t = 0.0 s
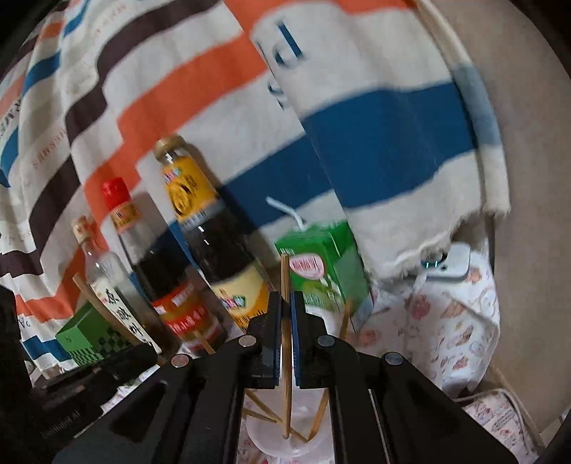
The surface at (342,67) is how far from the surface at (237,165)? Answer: approx 14.3 centimetres
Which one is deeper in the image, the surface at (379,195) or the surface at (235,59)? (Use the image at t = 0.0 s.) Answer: I think the surface at (235,59).
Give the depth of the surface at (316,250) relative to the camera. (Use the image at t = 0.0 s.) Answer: It's about 17.8 centimetres away.
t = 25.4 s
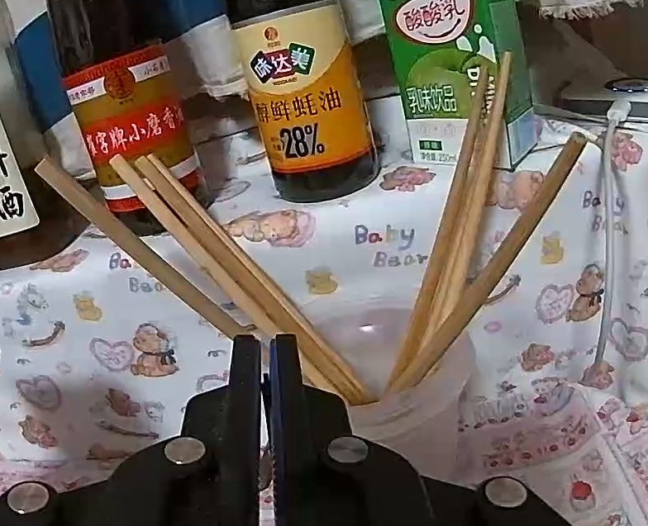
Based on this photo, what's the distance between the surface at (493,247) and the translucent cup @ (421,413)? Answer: It comes to 11.0 centimetres.
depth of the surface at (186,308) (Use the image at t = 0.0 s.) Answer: It's about 23.7 centimetres away.
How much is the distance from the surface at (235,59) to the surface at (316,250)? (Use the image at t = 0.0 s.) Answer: Close to 20.9 centimetres.
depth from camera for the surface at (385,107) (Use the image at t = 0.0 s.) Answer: Its depth is about 9.9 centimetres.
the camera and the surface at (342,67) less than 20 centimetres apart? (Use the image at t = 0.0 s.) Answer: Yes
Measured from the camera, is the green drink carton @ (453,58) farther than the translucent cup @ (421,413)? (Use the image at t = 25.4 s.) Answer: Yes
